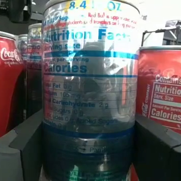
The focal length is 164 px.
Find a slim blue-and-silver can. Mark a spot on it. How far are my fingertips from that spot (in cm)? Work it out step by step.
Where the fingertips would meet: pixel (88, 116), depth ≈ 10.9 cm
Slim blue-and-silver can: pixel (88, 75), depth ≈ 6.9 cm
Ahead = object depth - fingertip depth = 6.9 - 10.9 = -4.0 cm
Right of the fingertips ≈ -0.4 cm
Down from the fingertips ≈ -2.4 cm
Distance = √(ahead² + right² + down²) = √((-4.0)² + (-0.4)² + (-2.4)²) = 4.7 cm
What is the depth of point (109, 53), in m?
0.069
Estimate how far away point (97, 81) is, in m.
0.069
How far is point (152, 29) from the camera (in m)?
4.561
